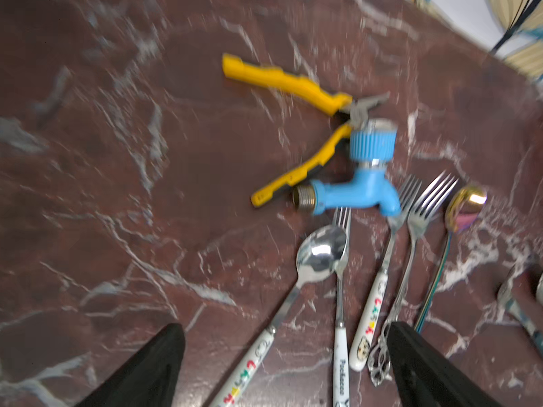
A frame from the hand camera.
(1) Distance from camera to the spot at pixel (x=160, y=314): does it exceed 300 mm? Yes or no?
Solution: no
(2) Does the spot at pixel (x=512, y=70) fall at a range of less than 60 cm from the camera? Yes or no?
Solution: yes
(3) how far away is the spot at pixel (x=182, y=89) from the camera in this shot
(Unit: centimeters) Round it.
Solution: Close to 20 cm.
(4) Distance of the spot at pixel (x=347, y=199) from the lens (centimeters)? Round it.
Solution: Around 20 cm.
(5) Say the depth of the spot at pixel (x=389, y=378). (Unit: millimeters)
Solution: Roughly 213 mm from the viewpoint.
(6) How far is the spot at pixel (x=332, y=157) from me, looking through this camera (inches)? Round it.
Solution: Approximately 9 in.
